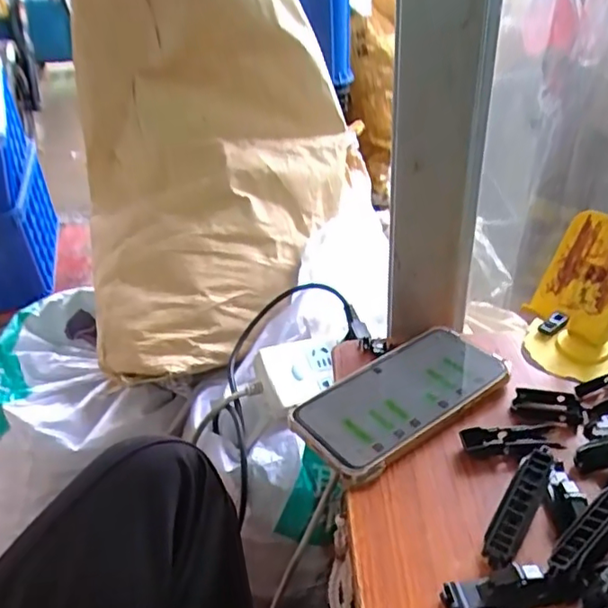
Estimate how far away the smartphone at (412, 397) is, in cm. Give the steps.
Edge pixels: (319, 455), (473, 344)
Actual size across the line of sight ≈ 14.5 cm
Size in the image = √((473 − 319)² + (455 − 344)²) = 190 px
Focal length ≈ 590 px
Distance = focal length × actual size ÷ size in the image = 590 × 14.5 ÷ 190 = 45.0 cm
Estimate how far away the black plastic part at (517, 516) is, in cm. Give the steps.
Edge pixels: (545, 448), (490, 566)
Actual size across the line of sight ≈ 7.9 cm
Size in the image = √((545 − 490)² + (566 − 448)²) = 130 px
Distance = focal length × actual size ÷ size in the image = 590 × 7.9 ÷ 130 = 35.9 cm
